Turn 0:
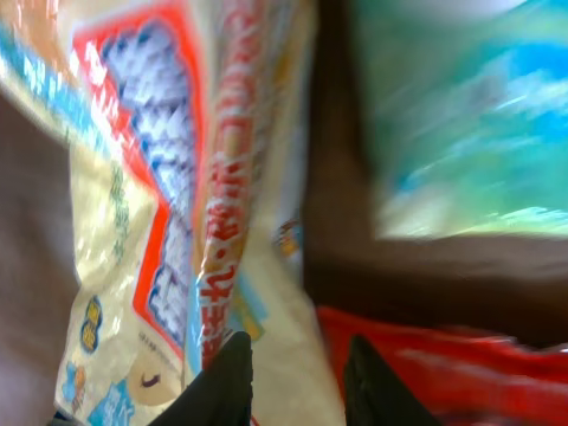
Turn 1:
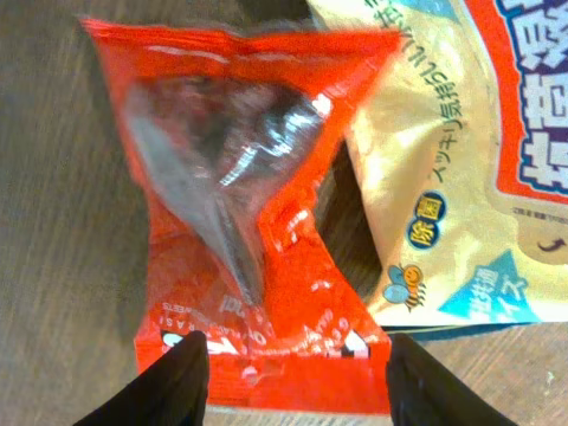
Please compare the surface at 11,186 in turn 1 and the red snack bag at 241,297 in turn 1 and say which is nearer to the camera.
the red snack bag at 241,297 in turn 1
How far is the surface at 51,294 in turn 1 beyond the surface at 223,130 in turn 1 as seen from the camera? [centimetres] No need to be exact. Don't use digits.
eight centimetres
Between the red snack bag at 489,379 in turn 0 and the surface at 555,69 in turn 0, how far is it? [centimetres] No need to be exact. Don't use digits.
nine centimetres
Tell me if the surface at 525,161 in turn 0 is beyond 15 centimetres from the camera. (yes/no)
no
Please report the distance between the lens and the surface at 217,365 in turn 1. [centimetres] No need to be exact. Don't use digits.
fifteen centimetres
